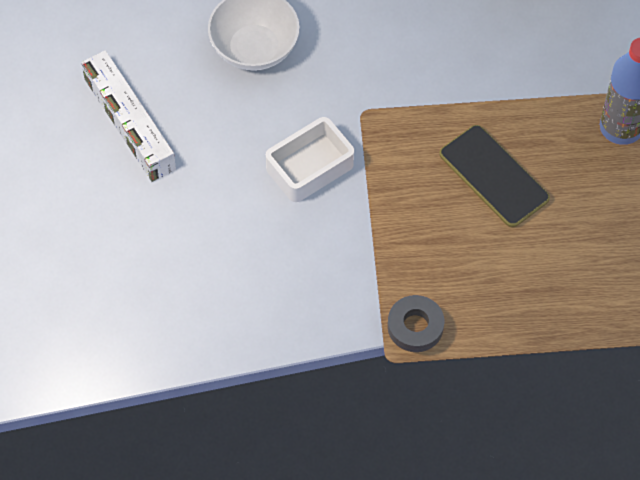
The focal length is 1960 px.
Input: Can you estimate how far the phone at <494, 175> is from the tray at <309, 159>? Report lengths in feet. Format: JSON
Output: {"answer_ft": 0.8}
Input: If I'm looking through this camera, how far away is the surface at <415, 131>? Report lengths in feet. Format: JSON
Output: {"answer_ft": 8.5}
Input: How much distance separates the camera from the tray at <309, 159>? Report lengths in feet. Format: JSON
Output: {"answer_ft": 8.5}
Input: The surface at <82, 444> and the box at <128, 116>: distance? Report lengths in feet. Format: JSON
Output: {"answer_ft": 3.3}
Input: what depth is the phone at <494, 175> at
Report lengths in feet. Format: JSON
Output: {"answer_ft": 8.4}
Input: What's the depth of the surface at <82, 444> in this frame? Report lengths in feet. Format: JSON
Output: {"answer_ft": 11.2}
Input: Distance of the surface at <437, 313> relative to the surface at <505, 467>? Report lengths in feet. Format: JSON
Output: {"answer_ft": 3.3}
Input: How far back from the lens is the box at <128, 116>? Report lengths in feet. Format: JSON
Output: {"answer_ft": 8.4}
